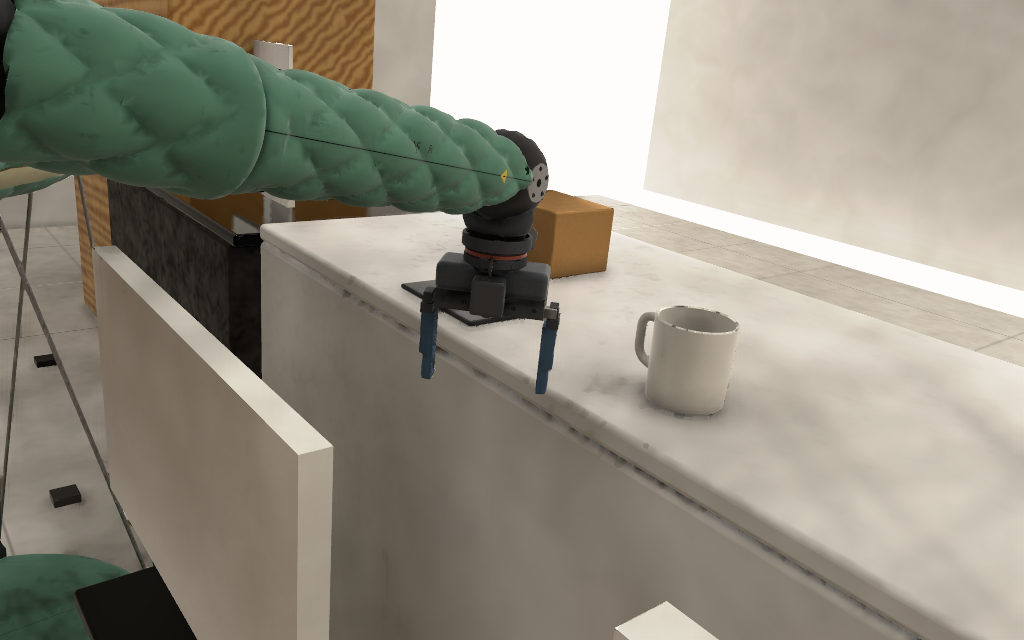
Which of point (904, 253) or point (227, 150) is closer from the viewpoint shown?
point (227, 150)

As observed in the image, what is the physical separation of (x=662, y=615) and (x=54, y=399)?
2728 mm

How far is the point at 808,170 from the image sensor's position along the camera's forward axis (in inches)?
234.53

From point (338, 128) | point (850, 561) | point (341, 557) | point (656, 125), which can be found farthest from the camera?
point (656, 125)

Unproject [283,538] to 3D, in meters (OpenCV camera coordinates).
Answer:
(-0.103, 0.098, 0.368)

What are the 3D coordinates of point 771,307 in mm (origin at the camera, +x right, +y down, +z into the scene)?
(406, -20, 1279)

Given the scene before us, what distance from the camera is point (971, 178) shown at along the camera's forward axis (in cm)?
509.9

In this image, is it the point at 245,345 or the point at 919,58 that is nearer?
the point at 245,345

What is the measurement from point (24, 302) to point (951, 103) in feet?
17.128

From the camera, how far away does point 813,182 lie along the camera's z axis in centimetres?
593.9

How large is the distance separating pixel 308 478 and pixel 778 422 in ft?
2.117

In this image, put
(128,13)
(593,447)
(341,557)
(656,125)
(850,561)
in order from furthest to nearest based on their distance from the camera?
(656,125)
(341,557)
(593,447)
(850,561)
(128,13)

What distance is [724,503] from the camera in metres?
0.727

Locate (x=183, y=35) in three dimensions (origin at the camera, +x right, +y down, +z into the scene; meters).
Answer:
(-0.183, -0.159, 0.456)

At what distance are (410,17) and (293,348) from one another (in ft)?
14.000

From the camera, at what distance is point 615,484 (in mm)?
835

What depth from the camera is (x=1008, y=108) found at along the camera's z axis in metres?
4.885

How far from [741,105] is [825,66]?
729 millimetres

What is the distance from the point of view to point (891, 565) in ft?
2.100

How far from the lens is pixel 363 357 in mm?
1232

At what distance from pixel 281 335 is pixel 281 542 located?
1144 millimetres

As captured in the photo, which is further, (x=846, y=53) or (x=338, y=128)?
(x=846, y=53)

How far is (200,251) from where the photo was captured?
1757 millimetres
